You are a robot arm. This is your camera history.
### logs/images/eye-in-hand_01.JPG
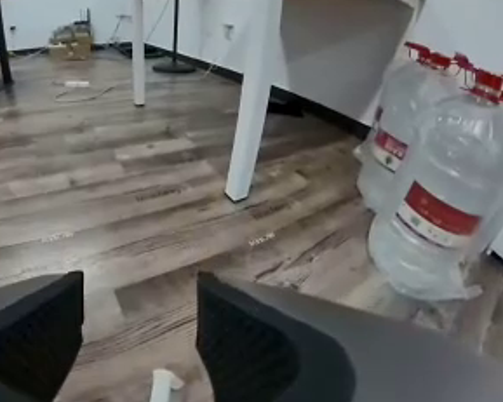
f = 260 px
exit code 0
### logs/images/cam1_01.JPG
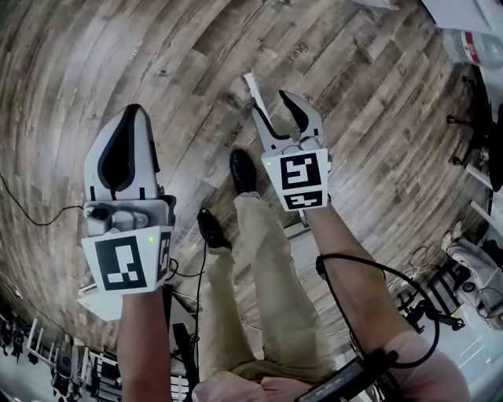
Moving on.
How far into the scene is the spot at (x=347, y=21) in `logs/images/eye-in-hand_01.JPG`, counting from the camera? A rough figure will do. 1.2 m
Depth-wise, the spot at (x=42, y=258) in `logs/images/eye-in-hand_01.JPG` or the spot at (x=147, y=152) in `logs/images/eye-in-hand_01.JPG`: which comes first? the spot at (x=42, y=258) in `logs/images/eye-in-hand_01.JPG`
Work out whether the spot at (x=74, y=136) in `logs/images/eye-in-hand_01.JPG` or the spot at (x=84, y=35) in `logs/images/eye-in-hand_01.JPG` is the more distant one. the spot at (x=84, y=35) in `logs/images/eye-in-hand_01.JPG`
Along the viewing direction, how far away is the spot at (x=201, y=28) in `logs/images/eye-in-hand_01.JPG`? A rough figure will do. 2.1 m
